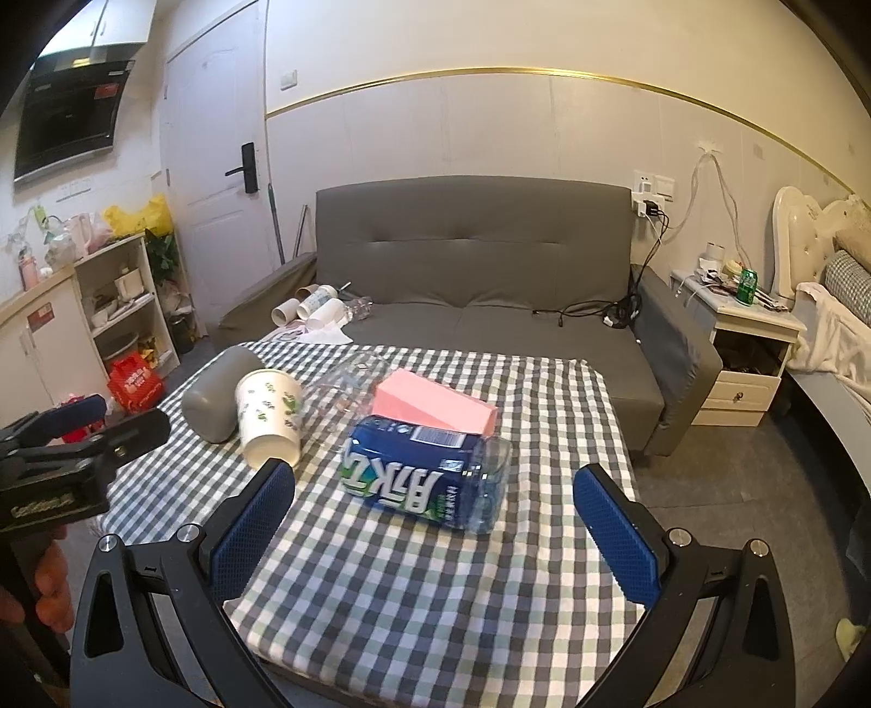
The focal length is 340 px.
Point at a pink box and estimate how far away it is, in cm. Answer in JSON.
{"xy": [406, 396], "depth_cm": 27.7}
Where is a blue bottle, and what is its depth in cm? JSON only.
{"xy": [446, 477], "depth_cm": 19.5}
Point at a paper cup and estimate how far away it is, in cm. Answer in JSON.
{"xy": [267, 394], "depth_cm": 27.9}
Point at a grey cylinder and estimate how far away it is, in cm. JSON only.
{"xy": [210, 399], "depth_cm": 28.2}
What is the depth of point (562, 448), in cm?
29.0
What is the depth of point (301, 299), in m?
1.172
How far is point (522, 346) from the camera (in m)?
0.868
